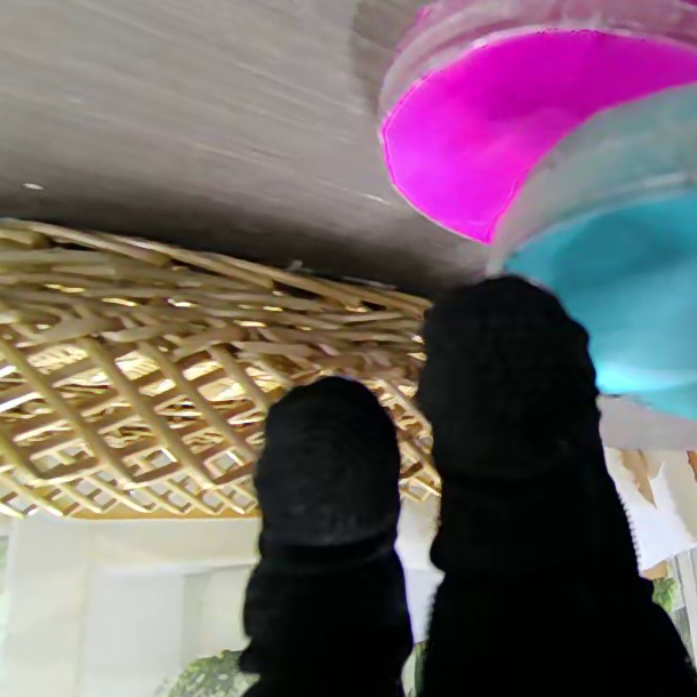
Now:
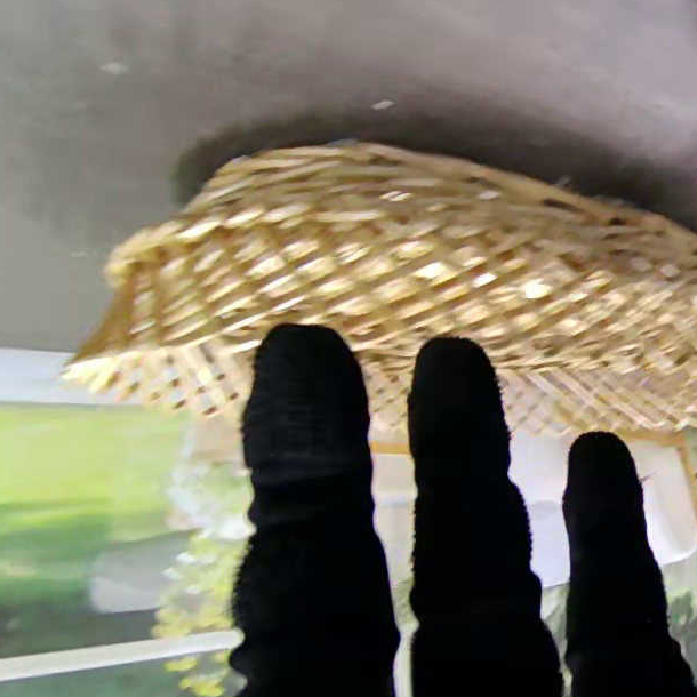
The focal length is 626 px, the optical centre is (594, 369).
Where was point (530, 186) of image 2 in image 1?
[253, 270]
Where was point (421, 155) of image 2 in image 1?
[104, 237]
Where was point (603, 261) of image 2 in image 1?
[334, 357]
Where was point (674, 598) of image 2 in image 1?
hidden
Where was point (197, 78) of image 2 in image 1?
out of view
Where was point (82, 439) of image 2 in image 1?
out of view
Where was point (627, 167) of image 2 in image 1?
[364, 255]
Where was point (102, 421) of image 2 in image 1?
out of view
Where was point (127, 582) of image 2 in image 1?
out of view
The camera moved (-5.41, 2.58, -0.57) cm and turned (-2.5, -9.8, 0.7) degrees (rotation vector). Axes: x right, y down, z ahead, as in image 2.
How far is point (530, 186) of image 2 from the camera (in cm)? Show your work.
In image 1: (253, 270)
Lens distortion: small
Without the rotation = (253, 270) rotated by (2.5, 9.8, -0.7) degrees = (378, 253)
Disparity in x = 378 - 530 = -152 px
Pixels from centre = 378 - 594 = -216 px
Depth = (focal length × move right - pixels from centre × move ahead) / disparity = (626 × (-5.41) - (-216) × (-0.57)) / (-152) = (-3386.66 - 123.12) / (-152) = -3509.78 / (-152) = 23.1 cm
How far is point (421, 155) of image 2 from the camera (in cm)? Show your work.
In image 1: (104, 237)
Lens distortion: small
Without the rotation = (104, 237) rotated by (2.5, 9.8, -0.7) degrees = (253, 229)
Disparity in x = 253 - 421 = -168 px
Pixels from centre = 253 - 594 = -341 px
Depth = (focal length × move right - pixels from centre × move ahead) / disparity = (626 × (-5.41) - (-341) × (-0.57)) / (-168) = (-3386.66 - 194.37) / (-168) = -3581.03 / (-168) = 21.3 cm
